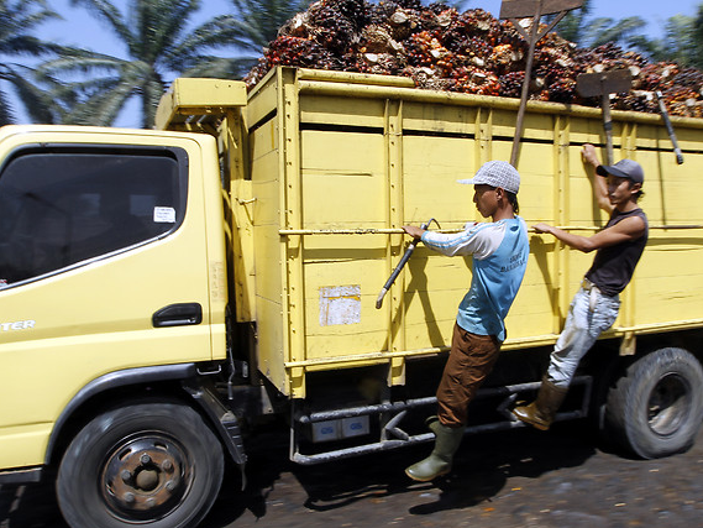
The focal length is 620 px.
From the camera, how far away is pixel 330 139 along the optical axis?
363 cm

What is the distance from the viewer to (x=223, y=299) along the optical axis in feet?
12.0

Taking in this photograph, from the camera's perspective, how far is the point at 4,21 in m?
18.0

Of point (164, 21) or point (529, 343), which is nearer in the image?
point (529, 343)

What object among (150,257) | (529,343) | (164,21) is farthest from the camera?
(164,21)

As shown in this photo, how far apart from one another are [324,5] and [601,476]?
4138mm

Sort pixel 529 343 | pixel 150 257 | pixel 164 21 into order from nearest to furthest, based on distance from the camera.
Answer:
pixel 150 257 → pixel 529 343 → pixel 164 21

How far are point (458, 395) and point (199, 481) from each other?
1633 mm

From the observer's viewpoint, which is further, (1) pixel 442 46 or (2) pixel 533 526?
(1) pixel 442 46

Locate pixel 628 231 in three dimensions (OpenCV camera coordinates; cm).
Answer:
(184, -21, 407)

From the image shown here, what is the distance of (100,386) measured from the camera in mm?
3385

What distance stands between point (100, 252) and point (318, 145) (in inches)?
54.0

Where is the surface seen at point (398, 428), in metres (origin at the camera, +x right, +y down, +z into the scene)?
(0.31, 1.09, 4.06)

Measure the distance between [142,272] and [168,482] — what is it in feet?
4.01

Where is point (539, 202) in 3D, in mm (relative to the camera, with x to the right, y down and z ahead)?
(1294, -425, 4229)

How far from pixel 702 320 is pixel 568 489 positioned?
5.84 ft

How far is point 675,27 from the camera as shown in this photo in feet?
60.9

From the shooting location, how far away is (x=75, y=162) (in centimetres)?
350

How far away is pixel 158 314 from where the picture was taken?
3538 millimetres

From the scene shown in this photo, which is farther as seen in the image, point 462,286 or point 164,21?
point 164,21

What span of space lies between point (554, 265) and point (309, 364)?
6.21 feet

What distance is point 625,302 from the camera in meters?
4.50

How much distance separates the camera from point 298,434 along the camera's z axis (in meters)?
3.76
